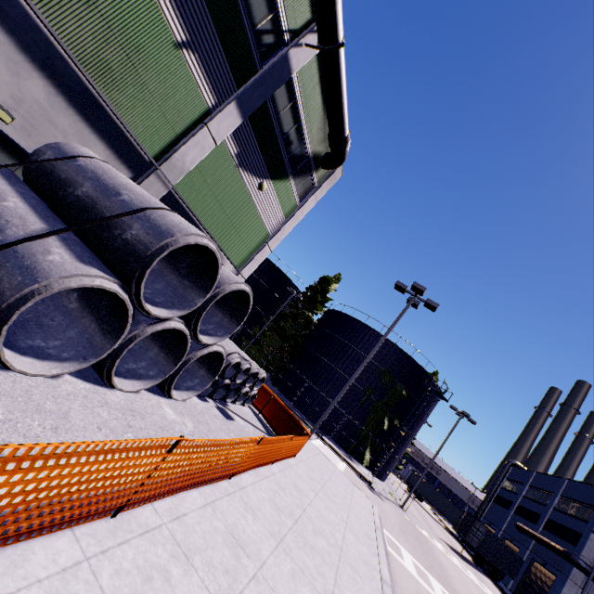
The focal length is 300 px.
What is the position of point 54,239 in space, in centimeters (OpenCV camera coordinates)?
(-418, -98, 511)

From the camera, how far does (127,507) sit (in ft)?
12.1

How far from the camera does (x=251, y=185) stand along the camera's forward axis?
15016 millimetres

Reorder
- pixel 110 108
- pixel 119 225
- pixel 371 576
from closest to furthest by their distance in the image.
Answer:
1. pixel 119 225
2. pixel 371 576
3. pixel 110 108

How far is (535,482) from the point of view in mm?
43625

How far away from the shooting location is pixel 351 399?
31.4 metres

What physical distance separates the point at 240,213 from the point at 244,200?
65cm

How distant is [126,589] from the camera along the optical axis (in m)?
2.90

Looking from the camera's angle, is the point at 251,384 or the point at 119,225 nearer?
the point at 119,225

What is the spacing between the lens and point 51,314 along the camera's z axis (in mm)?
6148

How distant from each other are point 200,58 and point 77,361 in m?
10.4

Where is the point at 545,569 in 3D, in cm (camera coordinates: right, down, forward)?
(2753, 3021, 3294)

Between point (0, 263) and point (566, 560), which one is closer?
point (0, 263)

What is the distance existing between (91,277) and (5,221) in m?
2.03

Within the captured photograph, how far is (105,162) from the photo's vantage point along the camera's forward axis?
7762mm

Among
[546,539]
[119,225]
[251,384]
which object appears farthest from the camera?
[546,539]

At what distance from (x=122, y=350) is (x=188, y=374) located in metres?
3.91

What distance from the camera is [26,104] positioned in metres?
7.62

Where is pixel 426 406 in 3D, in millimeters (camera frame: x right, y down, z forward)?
(14727, 12404, 33781)

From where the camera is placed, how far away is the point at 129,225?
570 cm

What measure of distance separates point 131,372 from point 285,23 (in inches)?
546

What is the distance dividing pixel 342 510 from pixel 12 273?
1208 cm

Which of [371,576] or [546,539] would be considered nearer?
[371,576]
